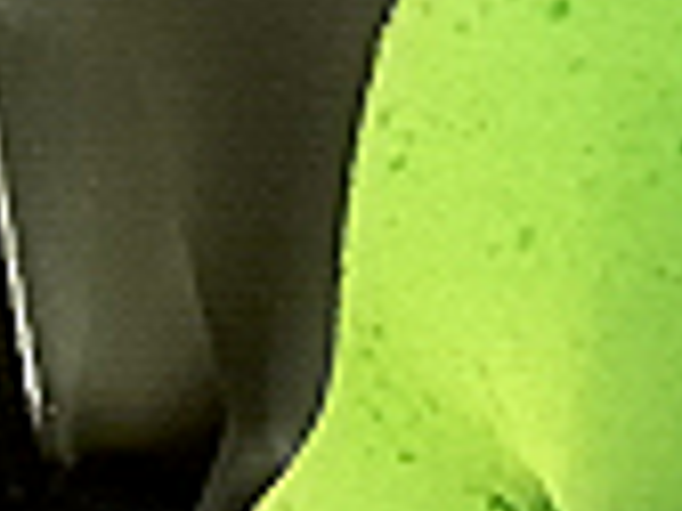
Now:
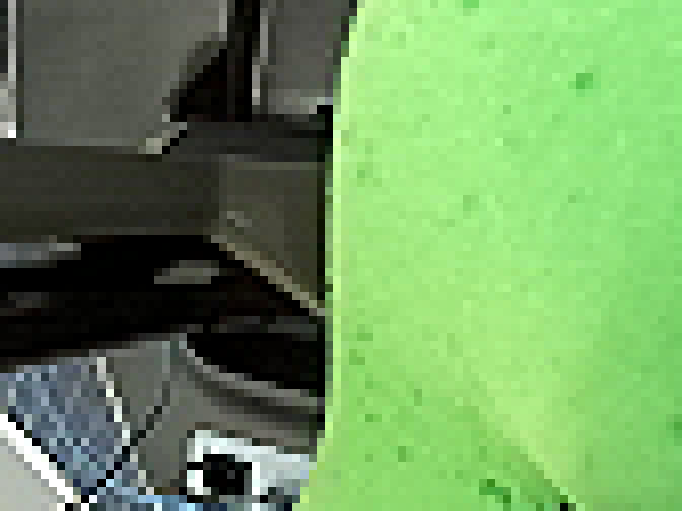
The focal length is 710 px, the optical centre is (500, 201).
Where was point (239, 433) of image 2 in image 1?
out of view
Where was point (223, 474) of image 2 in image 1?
out of view
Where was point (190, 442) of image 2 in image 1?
out of view
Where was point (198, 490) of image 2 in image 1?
out of view
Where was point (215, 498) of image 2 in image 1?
out of view
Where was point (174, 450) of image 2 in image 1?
out of view
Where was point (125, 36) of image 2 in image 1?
out of view
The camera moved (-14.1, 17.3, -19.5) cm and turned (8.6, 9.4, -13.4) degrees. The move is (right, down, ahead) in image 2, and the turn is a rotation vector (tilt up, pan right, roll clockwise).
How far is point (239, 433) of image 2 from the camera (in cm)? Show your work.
Same point in image 1: out of view, so can't triangulate
Estimated depth ≈ 49.4 cm
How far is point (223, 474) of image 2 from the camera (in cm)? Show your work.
Same point in image 1: out of view, so can't triangulate
Estimated depth ≈ 49.6 cm
